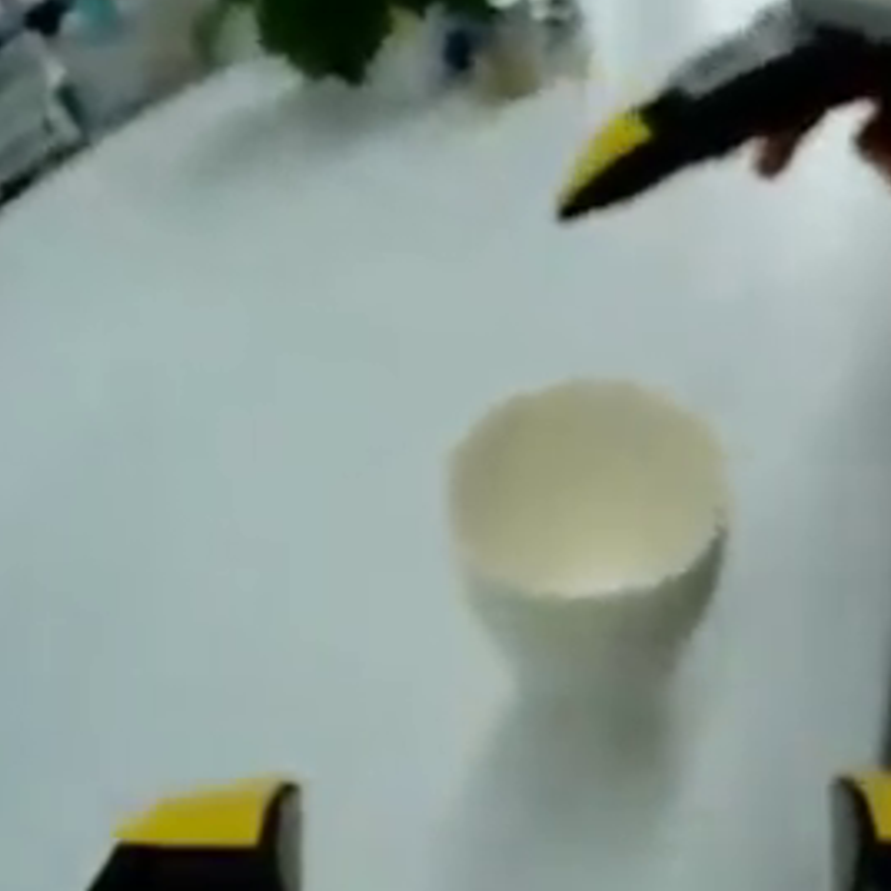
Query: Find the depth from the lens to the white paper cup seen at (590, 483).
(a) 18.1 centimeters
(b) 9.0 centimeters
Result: a
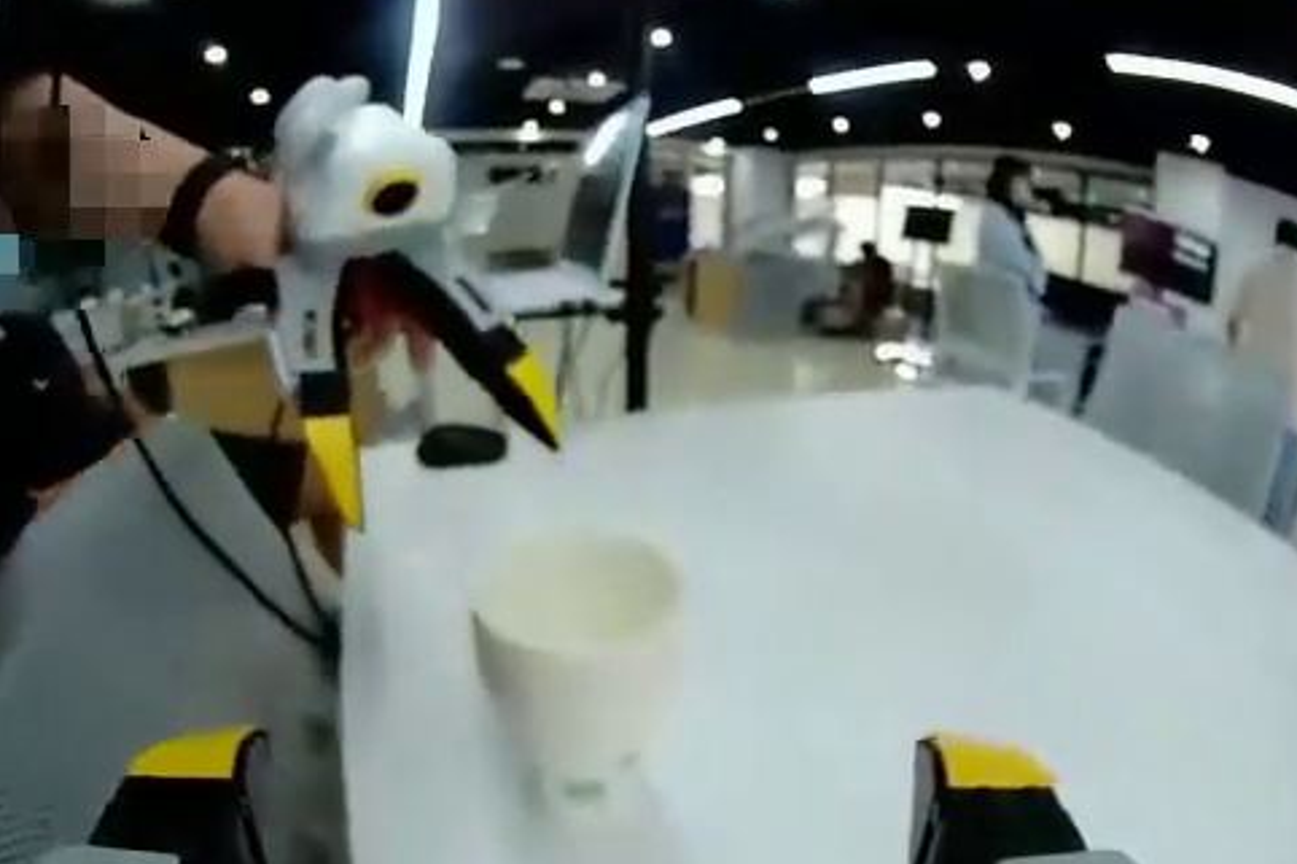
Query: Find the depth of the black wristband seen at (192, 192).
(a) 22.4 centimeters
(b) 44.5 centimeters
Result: a
